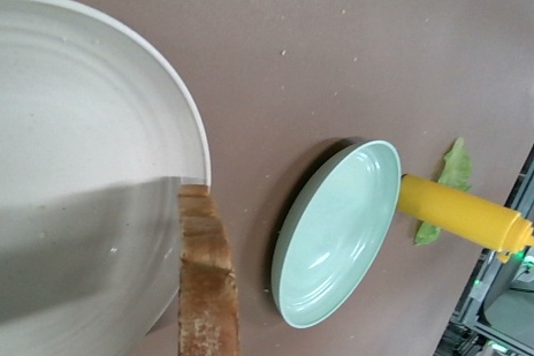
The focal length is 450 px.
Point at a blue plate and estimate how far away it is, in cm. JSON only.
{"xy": [338, 218], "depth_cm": 46.5}
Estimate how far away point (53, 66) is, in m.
0.188
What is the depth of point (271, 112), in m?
0.322
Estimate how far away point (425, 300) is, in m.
1.005
